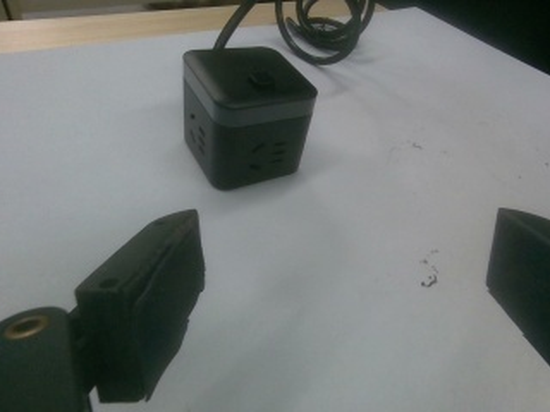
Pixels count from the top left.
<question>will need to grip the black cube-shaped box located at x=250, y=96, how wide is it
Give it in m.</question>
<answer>0.074</answer>
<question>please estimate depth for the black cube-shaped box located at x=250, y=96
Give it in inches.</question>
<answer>7.3</answer>
